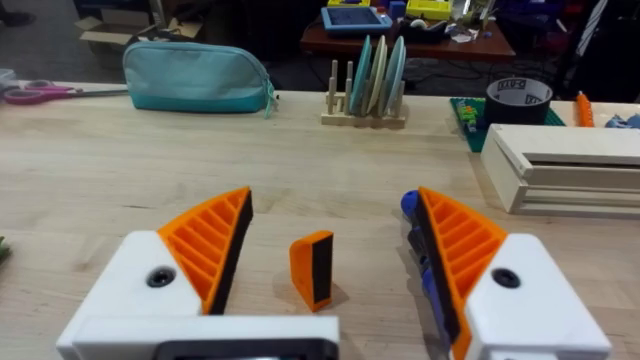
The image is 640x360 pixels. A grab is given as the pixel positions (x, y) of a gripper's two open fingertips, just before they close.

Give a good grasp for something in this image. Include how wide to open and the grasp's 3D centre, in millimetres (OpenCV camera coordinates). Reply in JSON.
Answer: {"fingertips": [[278, 255], [346, 258]], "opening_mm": 54, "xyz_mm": [-9, 66, 289]}

